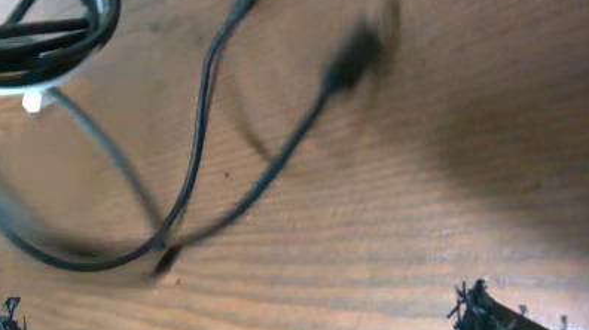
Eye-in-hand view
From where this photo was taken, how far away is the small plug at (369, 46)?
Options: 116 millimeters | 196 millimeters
196 millimeters
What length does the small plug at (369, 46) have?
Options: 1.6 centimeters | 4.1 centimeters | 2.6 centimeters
4.1 centimeters
